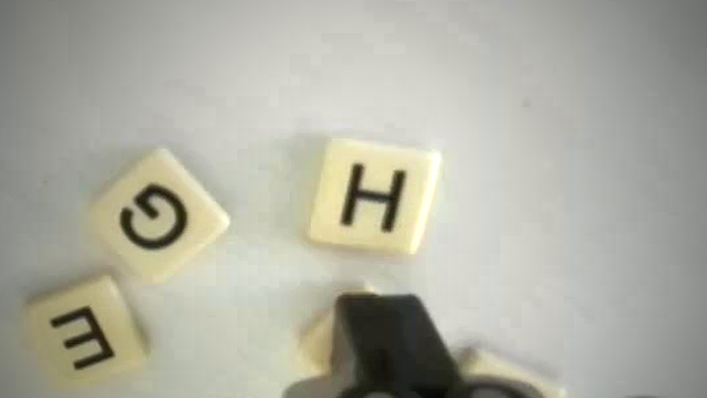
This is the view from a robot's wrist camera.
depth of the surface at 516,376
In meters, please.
0.183m.
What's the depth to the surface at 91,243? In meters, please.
0.167m.
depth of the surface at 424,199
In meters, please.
0.169m.
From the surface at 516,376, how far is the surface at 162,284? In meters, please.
0.067m.
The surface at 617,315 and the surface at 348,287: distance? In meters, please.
0.048m.
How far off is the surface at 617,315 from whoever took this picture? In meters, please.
0.180m.
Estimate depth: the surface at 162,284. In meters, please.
0.171m.
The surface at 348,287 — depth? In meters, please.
0.174m.
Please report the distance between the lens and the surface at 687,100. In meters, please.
0.167m.
